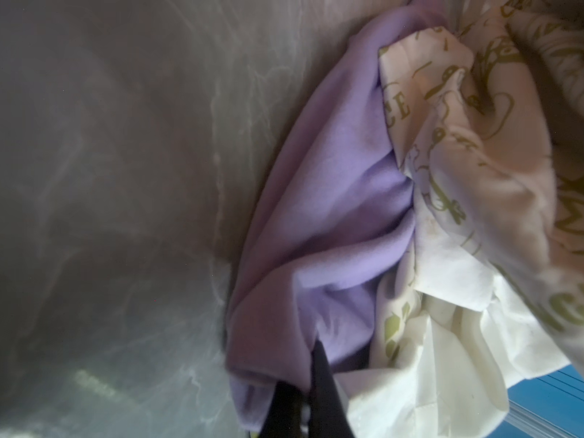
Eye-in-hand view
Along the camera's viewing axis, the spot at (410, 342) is thirteen centimetres out.
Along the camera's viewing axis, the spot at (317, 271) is ten centimetres out.
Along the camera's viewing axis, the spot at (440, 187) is nine centimetres out.
